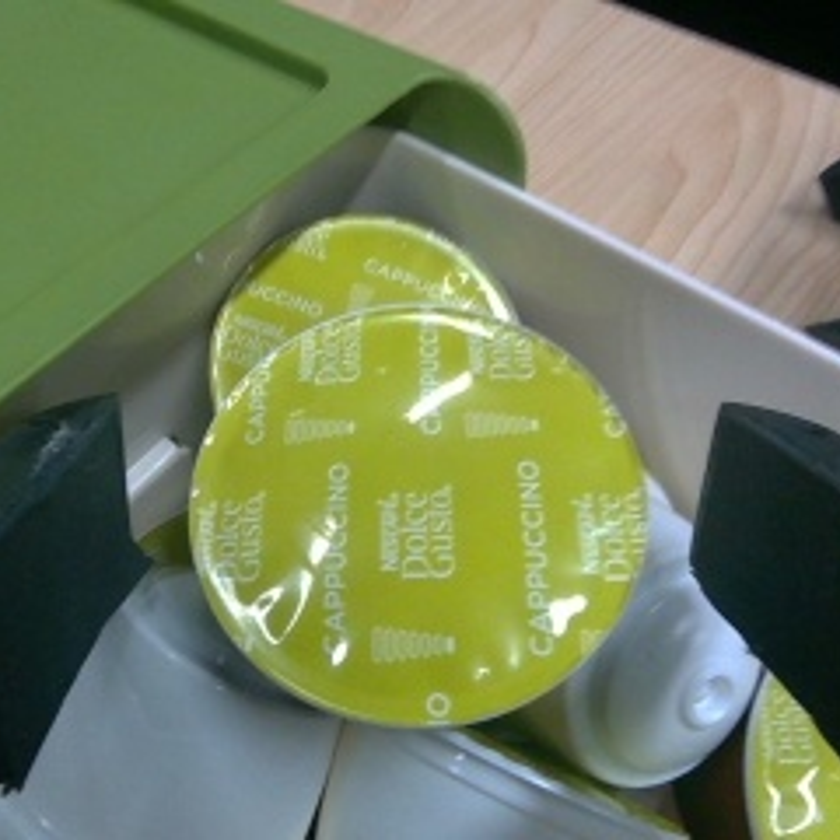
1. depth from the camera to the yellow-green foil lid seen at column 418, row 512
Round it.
Approx. 0.09 m.
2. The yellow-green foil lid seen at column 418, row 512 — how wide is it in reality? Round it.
Approx. 0.05 m.
